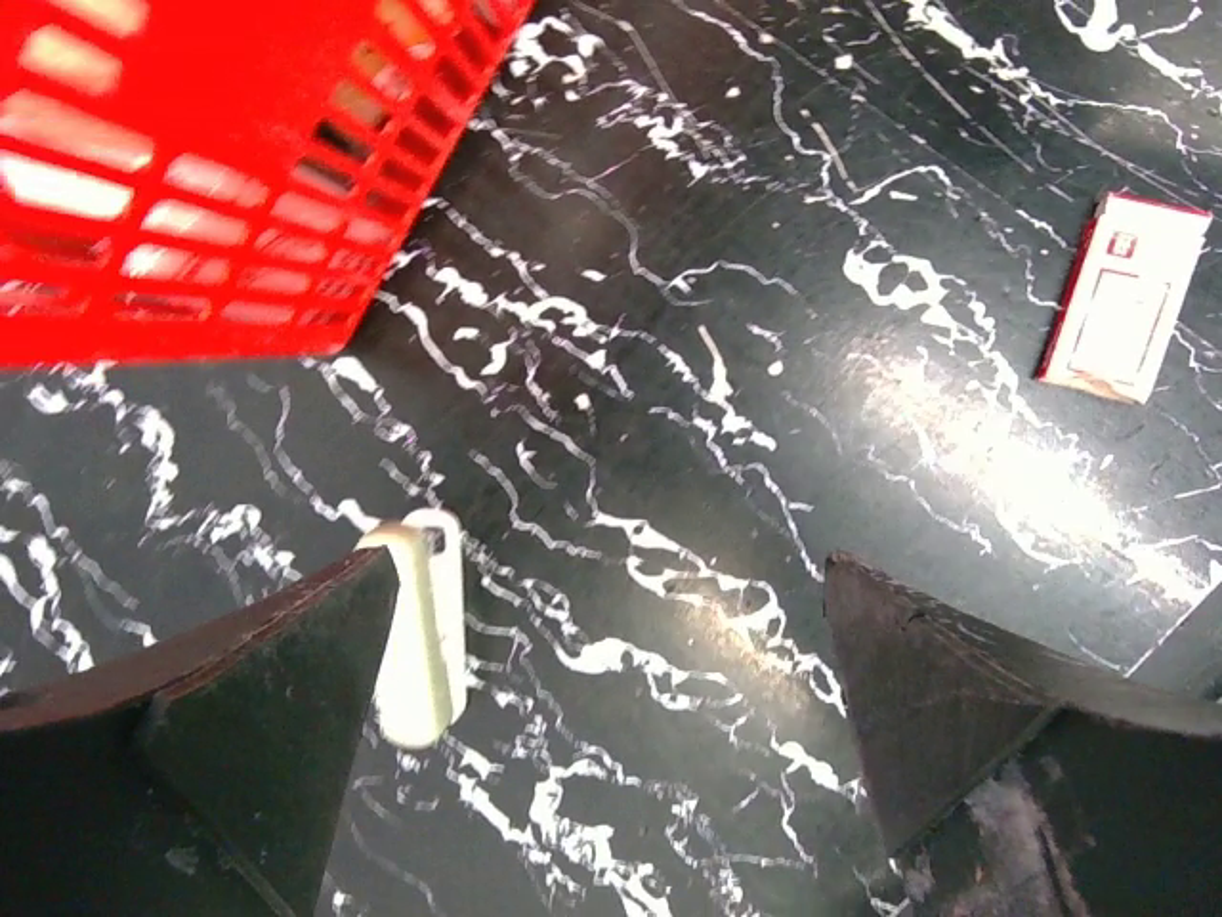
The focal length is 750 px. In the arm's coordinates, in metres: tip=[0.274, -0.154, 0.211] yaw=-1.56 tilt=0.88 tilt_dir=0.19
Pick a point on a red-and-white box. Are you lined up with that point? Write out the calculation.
Red-and-white box: at (1138, 253)
Where the gripper would land if lowered straight down: (701, 504)
Gap right in the image ≈ 0.174 m
Gap up in the image ≈ 0.104 m
Image right, in the arm's axes = (cos(yaw), sin(yaw)) = (cos(-1.56), sin(-1.56)) = (0.011, -1.000)
Image up, in the arm's axes = (-sin(yaw), cos(yaw)) = (1.000, 0.011)
Move = gap right × image right + gap up × image up = 0.174 × (0.011, -1.000) + 0.104 × (1.000, 0.011) = (0.106, -0.173) m
New position = tip + move = (0.274, -0.154) + (0.106, -0.173) = (0.380, -0.327) m
Length of the move = √(0.106² + (-0.173)²) = 0.203 m
Lined up (within 0.02 m)? 0.203 ≥ 0.02, so no
